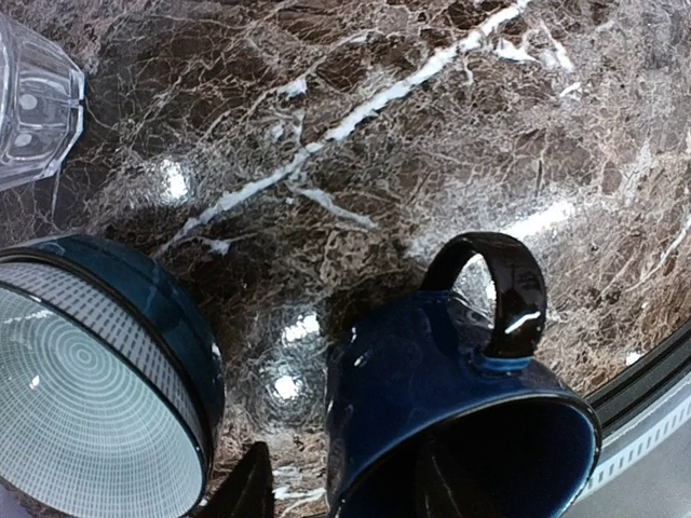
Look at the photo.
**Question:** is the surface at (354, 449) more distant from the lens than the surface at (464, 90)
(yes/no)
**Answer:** no

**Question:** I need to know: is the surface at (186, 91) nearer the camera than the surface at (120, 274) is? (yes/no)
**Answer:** no

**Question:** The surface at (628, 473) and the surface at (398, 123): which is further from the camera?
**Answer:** the surface at (628, 473)

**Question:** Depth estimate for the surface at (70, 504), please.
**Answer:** 9.8 centimeters

